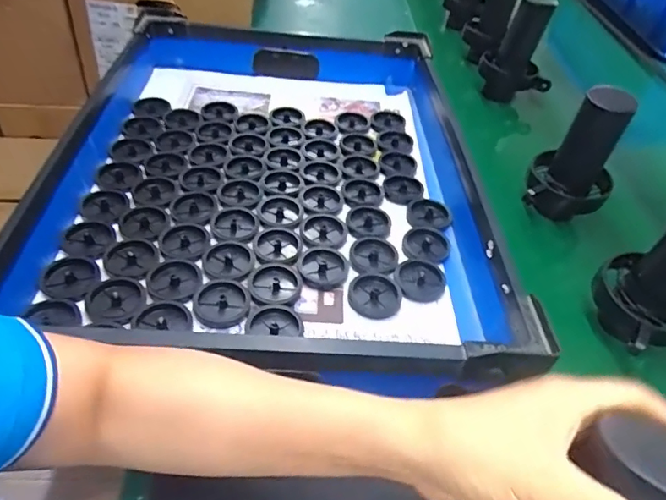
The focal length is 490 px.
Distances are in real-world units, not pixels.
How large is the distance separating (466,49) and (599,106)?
0.517 m

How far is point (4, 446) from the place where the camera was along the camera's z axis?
22.6 cm

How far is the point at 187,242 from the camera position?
1.676 feet

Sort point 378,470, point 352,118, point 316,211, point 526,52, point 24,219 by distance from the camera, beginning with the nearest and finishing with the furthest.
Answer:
point 378,470, point 24,219, point 316,211, point 352,118, point 526,52

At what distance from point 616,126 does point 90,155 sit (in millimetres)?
579

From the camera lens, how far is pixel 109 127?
0.606 metres

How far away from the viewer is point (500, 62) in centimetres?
83.6

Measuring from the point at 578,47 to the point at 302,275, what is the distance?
1.260 meters

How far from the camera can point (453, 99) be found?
1.047 m

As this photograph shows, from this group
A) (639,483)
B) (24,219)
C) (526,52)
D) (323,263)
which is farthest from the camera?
(526,52)

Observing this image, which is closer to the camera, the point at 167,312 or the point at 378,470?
the point at 378,470

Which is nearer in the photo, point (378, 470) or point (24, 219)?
point (378, 470)

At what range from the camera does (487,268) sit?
0.483 m

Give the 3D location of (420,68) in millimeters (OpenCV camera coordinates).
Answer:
(136, -283, 778)

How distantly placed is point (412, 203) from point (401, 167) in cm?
7.4

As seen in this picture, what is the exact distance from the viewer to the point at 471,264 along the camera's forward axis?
513 millimetres

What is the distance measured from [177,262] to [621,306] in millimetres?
436

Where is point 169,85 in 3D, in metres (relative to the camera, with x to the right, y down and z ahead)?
(-0.259, -0.261, 0.775)

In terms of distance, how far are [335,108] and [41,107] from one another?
2.057 ft

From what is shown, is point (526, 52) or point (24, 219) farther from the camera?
point (526, 52)

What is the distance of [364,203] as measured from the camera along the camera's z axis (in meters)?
0.596

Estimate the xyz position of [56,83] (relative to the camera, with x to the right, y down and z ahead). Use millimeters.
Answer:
(-535, -322, 940)

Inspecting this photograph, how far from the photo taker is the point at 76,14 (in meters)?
0.814
